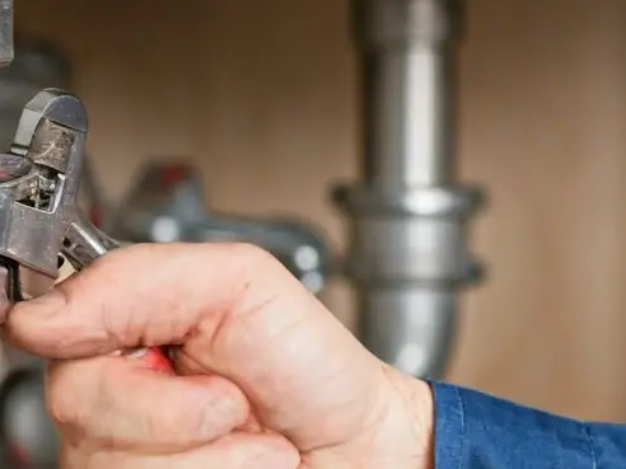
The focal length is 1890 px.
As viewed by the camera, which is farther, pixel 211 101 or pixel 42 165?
pixel 211 101

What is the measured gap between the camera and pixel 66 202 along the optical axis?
483 mm

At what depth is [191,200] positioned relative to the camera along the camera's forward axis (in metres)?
0.85

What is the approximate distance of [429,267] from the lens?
0.84 m

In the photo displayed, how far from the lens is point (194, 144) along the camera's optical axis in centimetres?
97

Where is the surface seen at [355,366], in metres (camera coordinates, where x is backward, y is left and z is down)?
(-0.55, -0.01, 0.04)

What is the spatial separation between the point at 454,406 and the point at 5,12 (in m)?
0.19

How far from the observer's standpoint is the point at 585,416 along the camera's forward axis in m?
1.19

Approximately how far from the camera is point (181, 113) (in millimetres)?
962

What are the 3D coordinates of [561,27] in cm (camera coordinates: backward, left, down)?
(-115, -15, -12)

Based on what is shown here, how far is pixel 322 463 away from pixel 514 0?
61 centimetres

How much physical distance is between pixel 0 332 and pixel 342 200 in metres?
0.34

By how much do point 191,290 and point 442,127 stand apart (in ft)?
1.12

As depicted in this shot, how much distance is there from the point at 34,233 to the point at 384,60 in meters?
0.39

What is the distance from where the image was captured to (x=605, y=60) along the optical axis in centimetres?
117

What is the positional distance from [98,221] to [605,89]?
1.49 ft

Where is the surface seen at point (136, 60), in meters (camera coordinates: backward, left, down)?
(-0.94, 0.09, -0.09)

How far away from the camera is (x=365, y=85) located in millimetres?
849

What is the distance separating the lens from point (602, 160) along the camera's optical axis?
1.18 metres

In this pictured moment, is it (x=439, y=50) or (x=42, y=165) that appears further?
(x=439, y=50)
